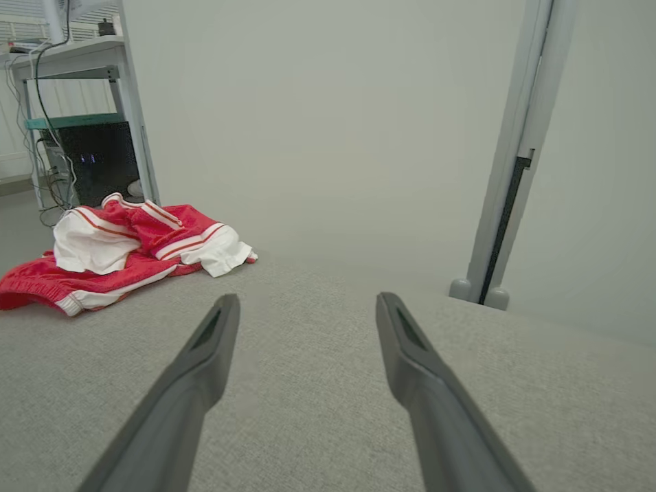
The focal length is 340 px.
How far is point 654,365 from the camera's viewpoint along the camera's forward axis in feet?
1.029

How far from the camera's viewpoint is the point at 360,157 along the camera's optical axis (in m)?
0.762

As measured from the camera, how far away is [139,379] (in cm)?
25.7

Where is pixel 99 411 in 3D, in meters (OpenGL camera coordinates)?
(-0.169, -0.122, -0.228)

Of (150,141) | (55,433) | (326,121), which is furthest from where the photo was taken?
(150,141)

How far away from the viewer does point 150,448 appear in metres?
0.058

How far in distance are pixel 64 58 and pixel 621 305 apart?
196.3 centimetres

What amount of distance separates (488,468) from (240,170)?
3.132 feet

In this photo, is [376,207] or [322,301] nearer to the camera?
[322,301]

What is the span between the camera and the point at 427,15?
62.0cm

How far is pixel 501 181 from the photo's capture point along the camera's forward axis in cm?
65.2

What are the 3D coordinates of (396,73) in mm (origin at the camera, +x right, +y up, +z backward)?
(128, 323, -674)

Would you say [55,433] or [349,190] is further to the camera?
[349,190]

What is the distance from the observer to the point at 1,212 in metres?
1.920

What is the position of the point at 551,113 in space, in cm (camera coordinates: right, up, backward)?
(35.9, 21.4, -58.3)

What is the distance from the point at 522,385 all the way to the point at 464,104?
0.519 metres

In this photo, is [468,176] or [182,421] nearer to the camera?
[182,421]

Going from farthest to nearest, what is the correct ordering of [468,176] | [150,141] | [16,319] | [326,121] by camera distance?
[150,141] → [326,121] → [468,176] → [16,319]

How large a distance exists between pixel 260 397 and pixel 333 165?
24.87 inches

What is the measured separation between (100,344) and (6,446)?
106 mm

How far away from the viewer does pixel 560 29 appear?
1.784 feet

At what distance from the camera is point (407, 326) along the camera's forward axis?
0.296ft

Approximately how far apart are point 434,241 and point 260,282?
17.53 inches
